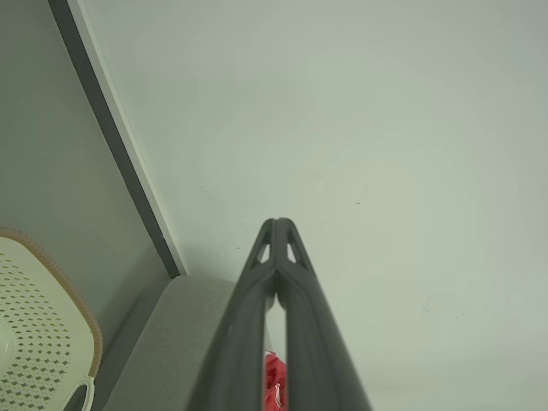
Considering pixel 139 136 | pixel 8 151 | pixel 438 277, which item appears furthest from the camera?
pixel 438 277

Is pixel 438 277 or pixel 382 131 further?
pixel 438 277

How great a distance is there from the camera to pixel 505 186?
63.1cm

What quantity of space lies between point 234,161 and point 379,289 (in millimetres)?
561

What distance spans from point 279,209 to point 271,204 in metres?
0.026

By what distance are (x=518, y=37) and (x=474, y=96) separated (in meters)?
0.114

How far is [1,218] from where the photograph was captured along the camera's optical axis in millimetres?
430

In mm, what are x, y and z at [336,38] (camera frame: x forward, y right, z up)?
(522, 117, 312)

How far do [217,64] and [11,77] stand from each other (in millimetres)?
354

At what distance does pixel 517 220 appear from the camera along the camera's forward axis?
66.7 centimetres

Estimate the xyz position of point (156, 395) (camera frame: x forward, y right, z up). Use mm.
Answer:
(513, -230, -372)

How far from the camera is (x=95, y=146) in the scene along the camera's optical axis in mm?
637

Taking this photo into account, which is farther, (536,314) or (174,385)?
(536,314)

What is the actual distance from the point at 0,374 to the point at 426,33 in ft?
3.018

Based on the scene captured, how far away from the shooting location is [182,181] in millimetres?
693

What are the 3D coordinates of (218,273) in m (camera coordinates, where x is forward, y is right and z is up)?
(0.855, -0.171, -0.213)

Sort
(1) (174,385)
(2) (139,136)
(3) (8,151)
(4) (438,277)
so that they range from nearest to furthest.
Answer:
1. (3) (8,151)
2. (1) (174,385)
3. (2) (139,136)
4. (4) (438,277)

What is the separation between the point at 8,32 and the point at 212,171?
0.432 meters

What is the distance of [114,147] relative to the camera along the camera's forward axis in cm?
64.7

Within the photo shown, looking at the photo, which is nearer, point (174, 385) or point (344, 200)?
point (174, 385)

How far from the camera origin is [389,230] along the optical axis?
2.400 ft

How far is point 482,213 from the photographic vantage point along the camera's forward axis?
67.5 centimetres

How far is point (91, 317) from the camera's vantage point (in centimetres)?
41.6
